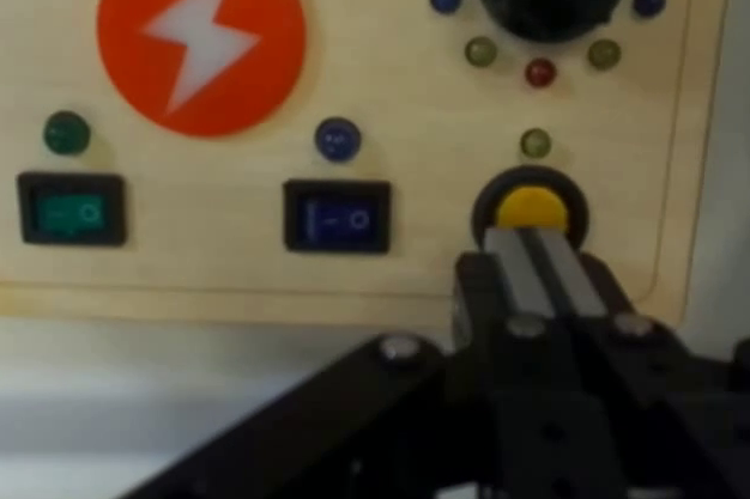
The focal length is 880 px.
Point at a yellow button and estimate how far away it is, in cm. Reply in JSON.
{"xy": [533, 208], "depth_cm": 17.1}
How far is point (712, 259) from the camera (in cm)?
20.3
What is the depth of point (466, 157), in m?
0.171
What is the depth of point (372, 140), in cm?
17.1
